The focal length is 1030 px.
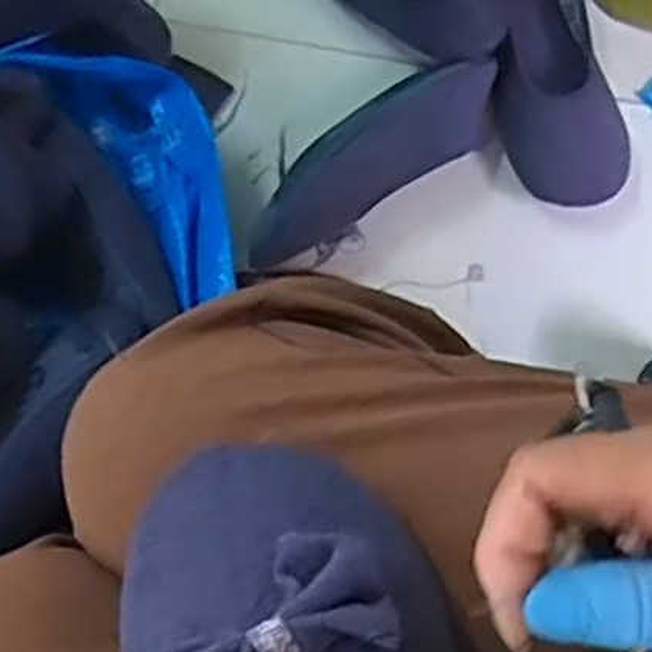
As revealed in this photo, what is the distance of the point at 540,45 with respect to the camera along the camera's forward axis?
847mm

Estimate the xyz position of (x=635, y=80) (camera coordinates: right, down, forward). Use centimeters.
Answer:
(26.5, -21.1, 87.9)

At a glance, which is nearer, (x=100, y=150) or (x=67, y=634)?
(x=67, y=634)

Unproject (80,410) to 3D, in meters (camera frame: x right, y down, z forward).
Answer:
(-0.091, 0.031, 0.386)

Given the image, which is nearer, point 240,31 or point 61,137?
point 61,137

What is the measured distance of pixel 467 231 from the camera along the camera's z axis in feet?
2.807

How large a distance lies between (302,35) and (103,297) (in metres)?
0.302

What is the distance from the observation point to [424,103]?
0.814 meters

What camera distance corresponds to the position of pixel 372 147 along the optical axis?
80.3 cm

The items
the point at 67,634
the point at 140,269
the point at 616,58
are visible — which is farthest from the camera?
the point at 616,58

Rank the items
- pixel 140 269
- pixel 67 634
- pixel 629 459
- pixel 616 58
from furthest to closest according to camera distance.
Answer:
1. pixel 616 58
2. pixel 140 269
3. pixel 67 634
4. pixel 629 459

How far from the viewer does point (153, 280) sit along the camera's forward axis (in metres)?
0.793

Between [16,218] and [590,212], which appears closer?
[16,218]

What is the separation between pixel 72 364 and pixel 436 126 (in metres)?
0.335

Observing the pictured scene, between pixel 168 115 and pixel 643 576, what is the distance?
2.162 ft

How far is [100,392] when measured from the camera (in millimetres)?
385

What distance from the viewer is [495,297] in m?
0.849

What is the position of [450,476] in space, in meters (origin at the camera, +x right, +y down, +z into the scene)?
(0.042, 0.050, 0.342)

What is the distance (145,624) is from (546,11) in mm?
693

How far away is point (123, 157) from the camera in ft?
2.868

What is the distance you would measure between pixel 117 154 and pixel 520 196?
1.111ft

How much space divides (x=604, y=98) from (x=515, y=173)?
0.094 metres

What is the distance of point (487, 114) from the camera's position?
84.7cm
